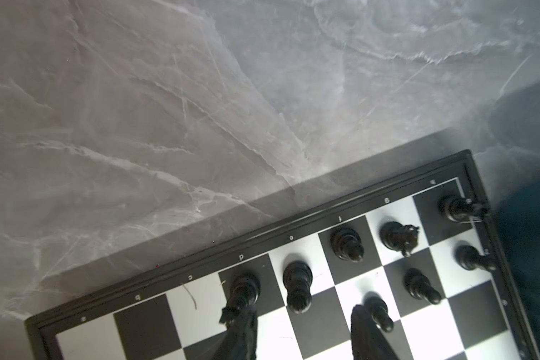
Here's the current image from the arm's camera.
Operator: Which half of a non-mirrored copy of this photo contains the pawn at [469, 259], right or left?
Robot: Right.
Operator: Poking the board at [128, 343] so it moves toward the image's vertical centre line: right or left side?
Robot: Left.
